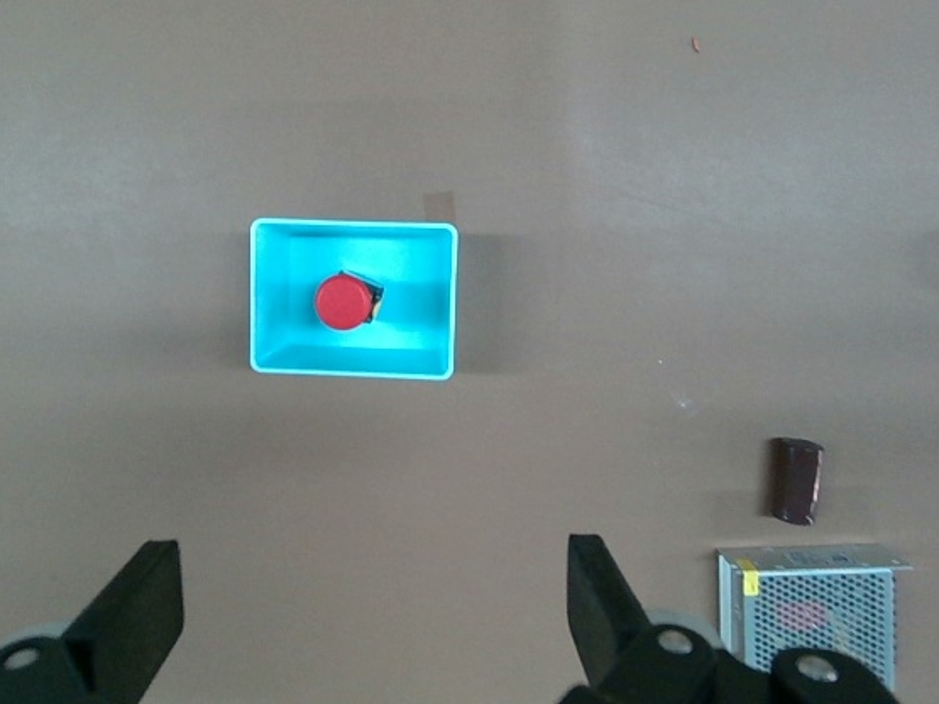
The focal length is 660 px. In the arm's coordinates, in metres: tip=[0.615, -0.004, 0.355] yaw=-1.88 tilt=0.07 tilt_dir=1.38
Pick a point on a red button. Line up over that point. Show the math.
Red button: pixel (344, 298)
Where the gripper would land: (439, 337)
Gap right in the picture ≈ -0.062 m
Gap up in the picture ≈ 0.039 m
Picture right, in the arm's axes = (cos(yaw), sin(yaw)) = (cos(-1.88), sin(-1.88)) = (-0.304, -0.953)
Picture up, in the arm's axes = (-sin(yaw), cos(yaw)) = (0.953, -0.304)
Move = gap right × picture right + gap up × picture up = -0.062 × (-0.304, -0.953) + 0.039 × (0.953, -0.304) = (0.056, 0.047) m
Goal = tip + move = (0.615, -0.004) + (0.056, 0.047) = (0.671, 0.043) m
Distance to move = √(0.056² + 0.047²) = 0.073 m
Already lined up (within 0.02 m)? 0.073 ≥ 0.02, so no
